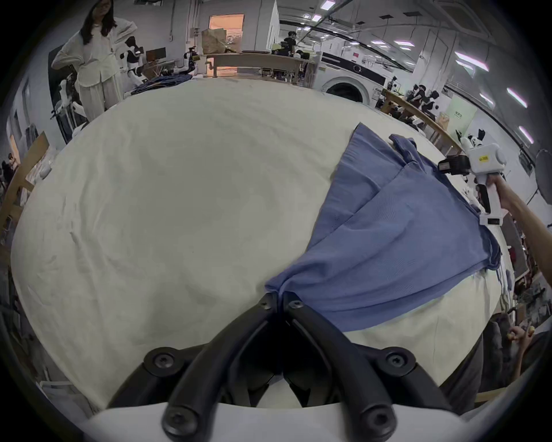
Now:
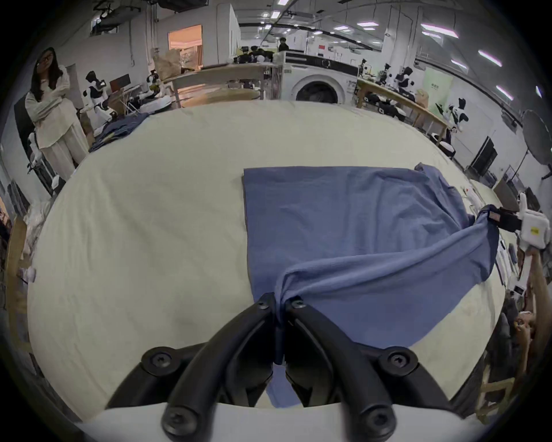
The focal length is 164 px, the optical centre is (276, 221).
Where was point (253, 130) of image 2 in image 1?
[290, 98]
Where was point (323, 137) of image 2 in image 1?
[346, 114]
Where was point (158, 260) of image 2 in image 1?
[211, 135]
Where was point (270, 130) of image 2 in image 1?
[304, 101]
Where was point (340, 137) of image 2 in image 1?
[359, 119]
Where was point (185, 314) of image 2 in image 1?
[229, 161]
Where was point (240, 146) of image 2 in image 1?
[281, 102]
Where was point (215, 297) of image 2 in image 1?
[259, 155]
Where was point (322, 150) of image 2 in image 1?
[344, 119]
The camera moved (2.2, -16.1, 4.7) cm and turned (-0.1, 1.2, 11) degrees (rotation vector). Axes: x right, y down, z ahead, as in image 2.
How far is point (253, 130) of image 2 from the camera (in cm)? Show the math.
Match in image 1: (290, 98)
Lens distortion: too large to triangulate
Depth by eye ≈ 38.7 cm
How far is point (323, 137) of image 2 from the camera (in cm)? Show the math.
Match in image 1: (346, 114)
Lens distortion: too large to triangulate
Depth by eye ≈ 39.1 cm
